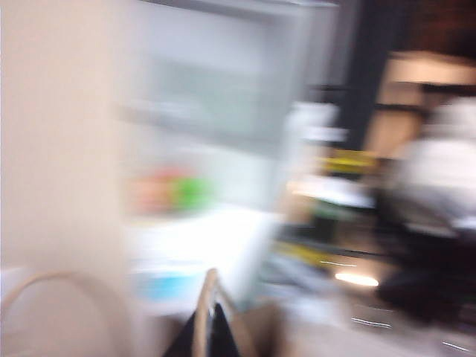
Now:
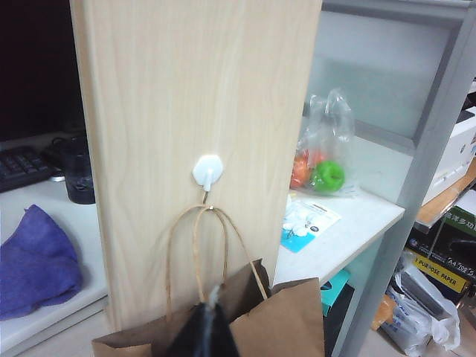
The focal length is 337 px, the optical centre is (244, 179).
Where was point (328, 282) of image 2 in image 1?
hidden
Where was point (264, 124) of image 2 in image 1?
[72, 186]
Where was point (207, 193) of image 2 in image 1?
out of view
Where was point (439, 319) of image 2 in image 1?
[311, 298]
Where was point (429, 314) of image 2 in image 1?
[302, 296]
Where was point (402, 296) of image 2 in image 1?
[277, 285]
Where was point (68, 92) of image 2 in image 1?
out of view
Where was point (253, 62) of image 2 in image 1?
[19, 88]
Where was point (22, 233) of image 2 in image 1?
out of view
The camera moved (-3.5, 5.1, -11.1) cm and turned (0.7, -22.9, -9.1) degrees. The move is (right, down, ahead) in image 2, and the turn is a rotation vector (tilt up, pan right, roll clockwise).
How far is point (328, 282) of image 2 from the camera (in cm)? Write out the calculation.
In image 1: hidden, so can't triangulate
Estimated depth ~ 90.6 cm
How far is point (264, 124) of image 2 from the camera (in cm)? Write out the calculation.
In image 1: (72, 186)
Lens distortion: small
With the camera's turn undone = (72, 186) rotated by (-0.7, 22.9, 9.1) degrees = (220, 175)
Shift in y = 175 - 124 = 51 px
Pixels from centre = 175 - 179 = -4 px
Depth = (focal length * move down - pixels from centre * move ahead) / shift = (337 * 5.1 - (-4) * (-11.1)) / 51 = (1718.7 - 44.4) / 51 = 1674.3 / 51 = 32.8 cm
